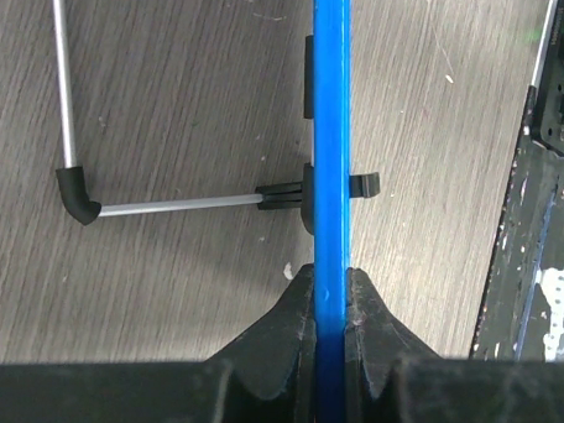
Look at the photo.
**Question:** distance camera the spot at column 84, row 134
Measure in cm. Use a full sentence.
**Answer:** In this image, the depth of the spot at column 84, row 134 is roughly 25.0 centimetres.

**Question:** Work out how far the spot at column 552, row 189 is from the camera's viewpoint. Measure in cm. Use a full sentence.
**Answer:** The picture puts the spot at column 552, row 189 at a depth of 45.9 centimetres.

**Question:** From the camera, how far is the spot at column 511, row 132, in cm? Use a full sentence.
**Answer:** The camera is separated from the spot at column 511, row 132 by 42.3 centimetres.

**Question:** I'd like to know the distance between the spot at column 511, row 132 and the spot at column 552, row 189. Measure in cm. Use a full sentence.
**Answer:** distance from the spot at column 511, row 132 to the spot at column 552, row 189 is roughly 8.0 centimetres

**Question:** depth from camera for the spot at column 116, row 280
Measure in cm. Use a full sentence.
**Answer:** The range from the camera to the spot at column 116, row 280 is 26.3 centimetres.

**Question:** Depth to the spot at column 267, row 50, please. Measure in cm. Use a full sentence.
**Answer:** The distance from the camera to the spot at column 267, row 50 comes out to 29.4 centimetres.

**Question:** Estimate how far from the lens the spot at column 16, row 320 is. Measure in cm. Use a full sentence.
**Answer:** The spot at column 16, row 320 appears at a camera distance of 24.2 centimetres.

